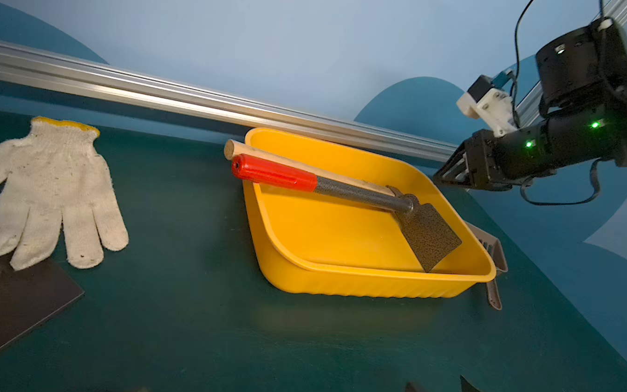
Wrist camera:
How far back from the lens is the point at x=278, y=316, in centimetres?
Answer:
roughly 32.4 cm
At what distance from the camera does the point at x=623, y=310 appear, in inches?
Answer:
roughly 24.3 in
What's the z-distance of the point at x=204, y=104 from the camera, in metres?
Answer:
roughly 0.418 m
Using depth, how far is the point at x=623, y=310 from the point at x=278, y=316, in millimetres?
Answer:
roughly 654 mm
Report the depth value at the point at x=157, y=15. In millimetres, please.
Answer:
roughly 376 mm
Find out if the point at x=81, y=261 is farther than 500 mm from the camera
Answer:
no
